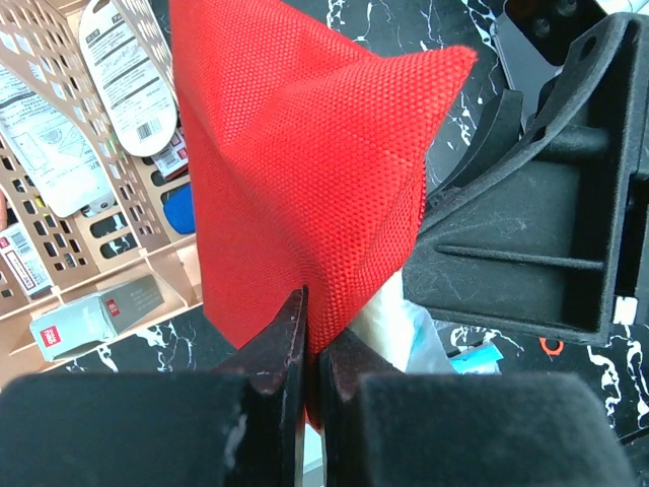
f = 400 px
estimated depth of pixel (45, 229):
36.4 centimeters
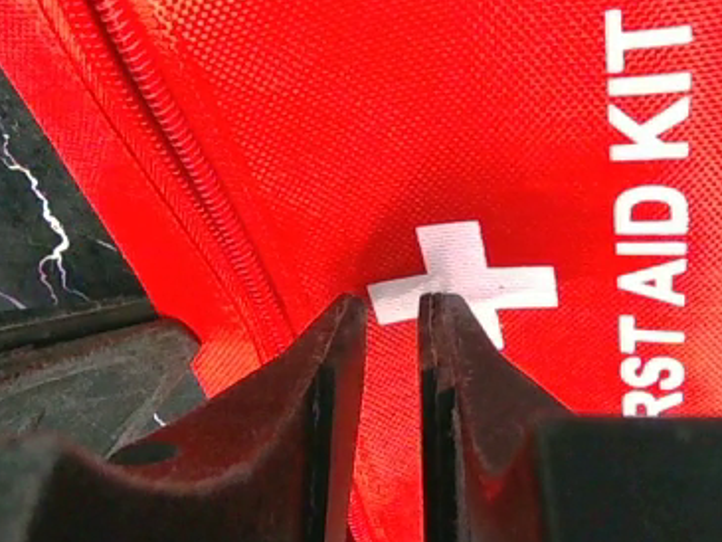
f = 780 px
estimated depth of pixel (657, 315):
14.6 centimeters
